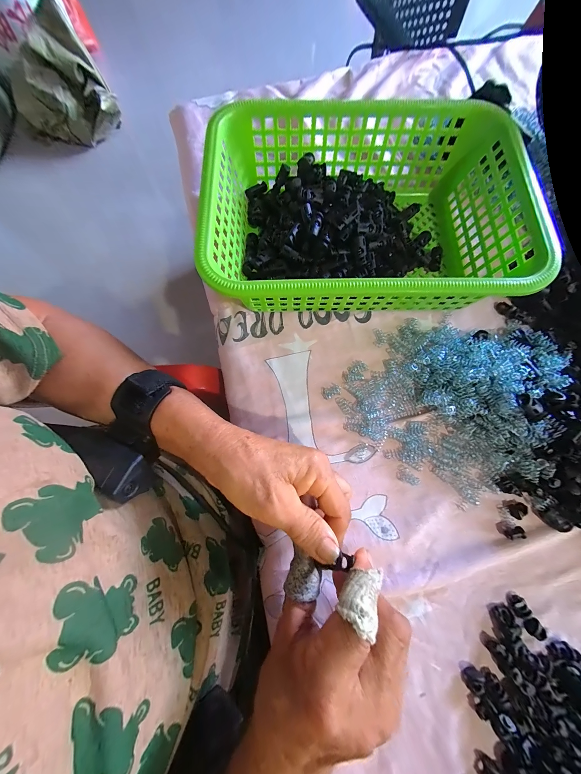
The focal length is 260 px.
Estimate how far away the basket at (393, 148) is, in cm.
26.4
